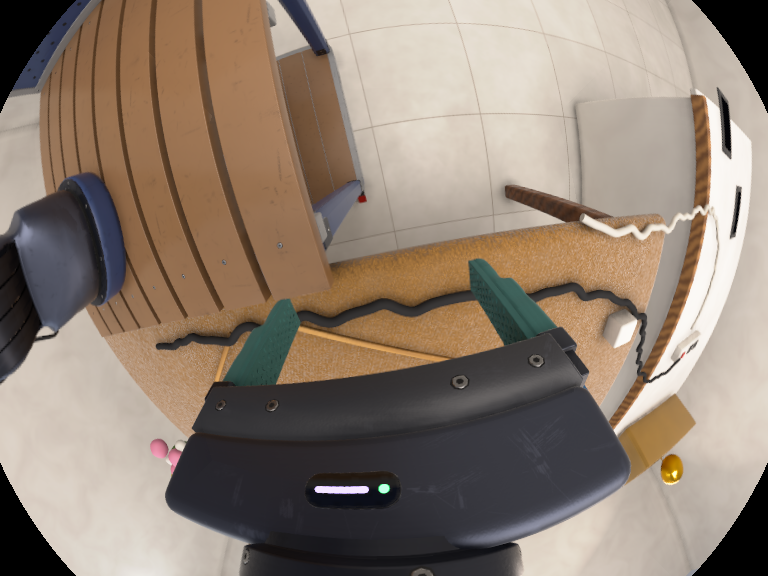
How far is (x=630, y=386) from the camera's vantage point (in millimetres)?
721

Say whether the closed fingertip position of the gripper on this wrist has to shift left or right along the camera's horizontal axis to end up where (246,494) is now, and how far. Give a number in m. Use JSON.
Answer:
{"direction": "left", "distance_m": 0.027}

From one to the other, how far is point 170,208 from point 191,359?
0.376 m

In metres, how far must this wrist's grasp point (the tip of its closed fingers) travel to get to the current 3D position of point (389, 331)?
0.235

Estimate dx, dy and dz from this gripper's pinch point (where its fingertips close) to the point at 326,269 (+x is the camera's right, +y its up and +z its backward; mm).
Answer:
(-52, 21, -85)

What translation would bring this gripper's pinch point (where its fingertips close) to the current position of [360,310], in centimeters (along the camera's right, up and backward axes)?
(-2.9, -2.7, -19.2)

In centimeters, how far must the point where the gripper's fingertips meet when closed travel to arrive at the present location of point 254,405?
10.2

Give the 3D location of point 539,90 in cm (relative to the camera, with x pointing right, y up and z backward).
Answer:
(69.0, 87.7, -73.5)

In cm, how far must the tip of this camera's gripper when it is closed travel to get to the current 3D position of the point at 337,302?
21.1

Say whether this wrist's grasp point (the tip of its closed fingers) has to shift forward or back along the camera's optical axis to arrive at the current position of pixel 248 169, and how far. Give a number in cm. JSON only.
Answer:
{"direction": "forward", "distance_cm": 3.2}

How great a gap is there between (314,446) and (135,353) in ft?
2.497

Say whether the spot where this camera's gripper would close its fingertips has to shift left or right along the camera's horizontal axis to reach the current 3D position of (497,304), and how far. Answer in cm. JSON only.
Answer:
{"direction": "right", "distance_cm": 5.4}

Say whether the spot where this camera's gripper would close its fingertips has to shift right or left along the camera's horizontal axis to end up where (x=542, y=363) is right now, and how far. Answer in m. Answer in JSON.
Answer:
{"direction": "right", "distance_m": 0.042}

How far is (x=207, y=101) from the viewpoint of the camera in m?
0.155

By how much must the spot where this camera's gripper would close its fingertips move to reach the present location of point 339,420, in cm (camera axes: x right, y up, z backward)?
(-0.8, -2.8, 9.9)

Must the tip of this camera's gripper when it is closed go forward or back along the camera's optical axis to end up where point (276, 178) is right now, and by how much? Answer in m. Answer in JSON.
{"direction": "forward", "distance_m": 0.038}

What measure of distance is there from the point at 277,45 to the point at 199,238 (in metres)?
1.086

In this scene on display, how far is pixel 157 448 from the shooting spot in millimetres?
849

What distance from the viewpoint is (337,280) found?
34.0cm

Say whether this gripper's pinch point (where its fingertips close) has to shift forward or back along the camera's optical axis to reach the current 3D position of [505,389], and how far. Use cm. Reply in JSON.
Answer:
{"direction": "back", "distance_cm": 10.2}
